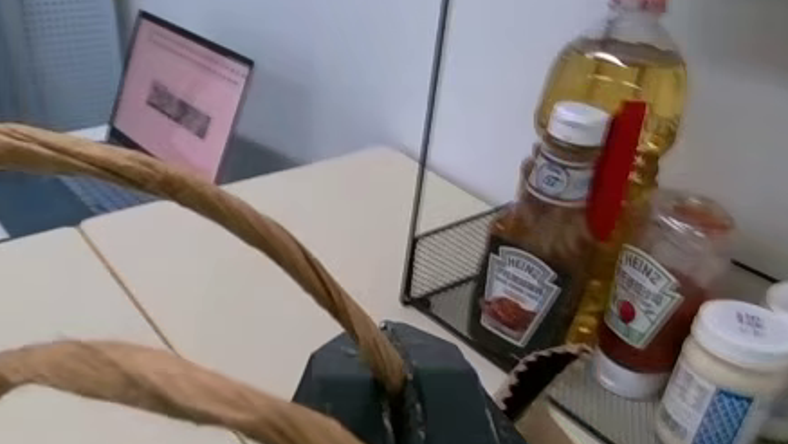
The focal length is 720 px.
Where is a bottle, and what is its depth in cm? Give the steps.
Pixel: (531, 282)
Endpoints: (494, 220), (592, 246)
Span in the image = √((592 - 494)² + (246 - 220)²) = 101 px
True span ≈ 6.5 cm
Distance from the camera = focal length · true span / span in the image = 720 · 6.5 / 101 = 46.3 cm
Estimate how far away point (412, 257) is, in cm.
55.8
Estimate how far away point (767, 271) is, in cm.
51.8
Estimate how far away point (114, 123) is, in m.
1.209
